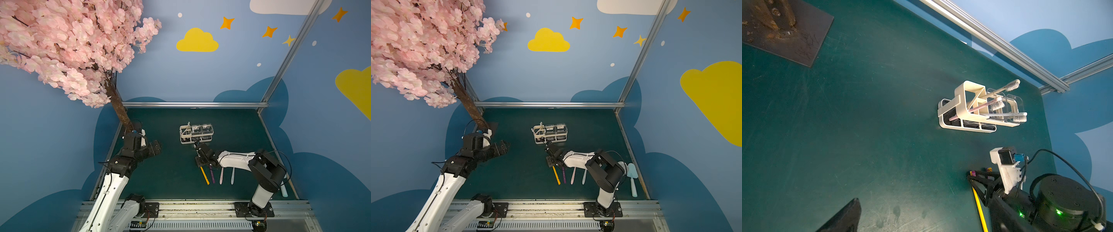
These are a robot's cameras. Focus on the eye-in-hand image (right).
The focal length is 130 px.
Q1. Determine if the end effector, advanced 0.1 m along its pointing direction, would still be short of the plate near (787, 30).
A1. Yes

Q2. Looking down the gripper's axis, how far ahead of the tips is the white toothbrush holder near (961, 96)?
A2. About 22.9 cm

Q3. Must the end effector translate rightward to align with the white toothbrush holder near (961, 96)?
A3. Yes

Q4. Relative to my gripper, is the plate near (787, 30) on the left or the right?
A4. Left

